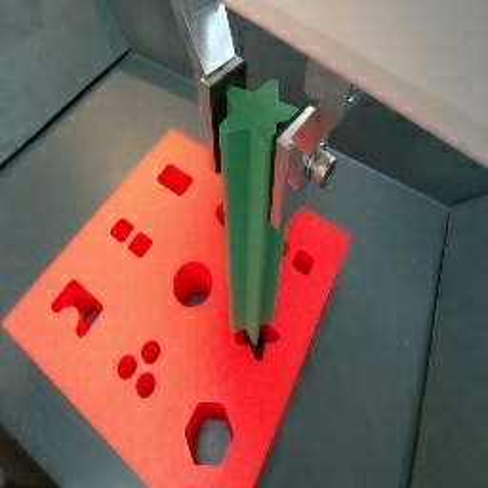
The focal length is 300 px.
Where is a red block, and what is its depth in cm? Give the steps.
Location: (130, 321)
Edge pixels: (65, 250), (290, 386)
Size in the image = sqrt((290 - 65)^2 + (386 - 250)^2) = 263 px
True size: about 22.3 cm
Depth = focal length * true size / size in the image = 300 * 22.3 / 263 = 25.4 cm
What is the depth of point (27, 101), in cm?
41.1
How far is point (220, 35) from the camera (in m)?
0.122
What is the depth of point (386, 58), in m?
0.065
